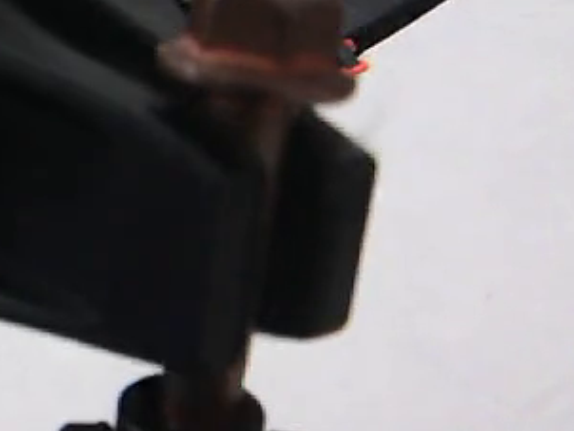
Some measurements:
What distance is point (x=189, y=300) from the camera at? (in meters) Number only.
0.085
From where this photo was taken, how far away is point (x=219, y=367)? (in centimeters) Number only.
9.0
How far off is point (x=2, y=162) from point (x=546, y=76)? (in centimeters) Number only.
55.8
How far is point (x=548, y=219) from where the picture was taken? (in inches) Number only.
19.4
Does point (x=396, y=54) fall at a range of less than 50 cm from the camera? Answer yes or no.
no
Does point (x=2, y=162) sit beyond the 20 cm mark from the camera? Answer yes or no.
no
